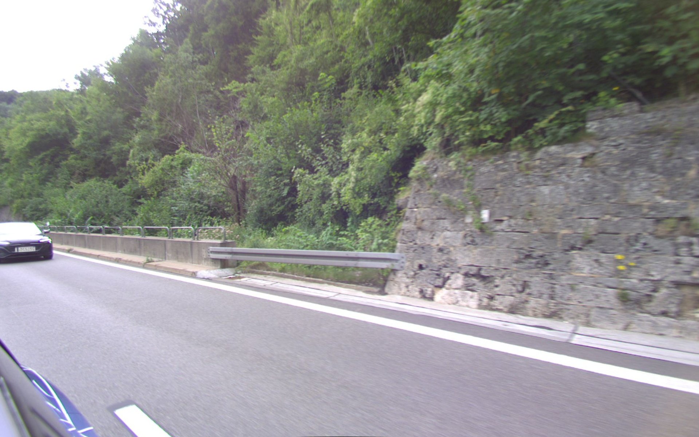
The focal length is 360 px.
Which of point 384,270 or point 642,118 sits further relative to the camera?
point 384,270

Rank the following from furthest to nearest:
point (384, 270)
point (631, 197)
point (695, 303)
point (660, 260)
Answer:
point (384, 270) > point (631, 197) > point (660, 260) > point (695, 303)

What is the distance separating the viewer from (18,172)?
4719cm

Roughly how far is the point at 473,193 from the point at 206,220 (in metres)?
15.2

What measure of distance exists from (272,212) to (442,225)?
1004cm

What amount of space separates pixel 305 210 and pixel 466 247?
899cm

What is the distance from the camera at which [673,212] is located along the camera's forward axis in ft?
15.0

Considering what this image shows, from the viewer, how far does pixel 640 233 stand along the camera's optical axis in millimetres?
4727

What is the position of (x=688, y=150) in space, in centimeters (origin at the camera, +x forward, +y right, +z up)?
(464, 439, 83)

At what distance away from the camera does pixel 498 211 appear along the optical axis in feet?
19.8

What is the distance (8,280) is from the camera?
10151 mm

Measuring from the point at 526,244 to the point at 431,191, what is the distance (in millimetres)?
1993

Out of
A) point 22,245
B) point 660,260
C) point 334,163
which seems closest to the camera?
point 660,260

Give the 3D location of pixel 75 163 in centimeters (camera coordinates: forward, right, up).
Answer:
(4576, -3388, 663)

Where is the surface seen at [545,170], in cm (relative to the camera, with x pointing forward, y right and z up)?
(577, 321, 73)

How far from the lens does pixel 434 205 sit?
269 inches

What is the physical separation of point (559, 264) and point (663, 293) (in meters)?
1.14

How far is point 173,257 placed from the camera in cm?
1207

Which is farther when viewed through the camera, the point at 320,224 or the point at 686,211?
the point at 320,224

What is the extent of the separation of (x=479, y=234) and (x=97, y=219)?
36.7 metres

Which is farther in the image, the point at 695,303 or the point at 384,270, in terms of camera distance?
the point at 384,270

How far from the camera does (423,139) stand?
31.4 feet

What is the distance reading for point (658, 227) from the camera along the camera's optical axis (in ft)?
15.1
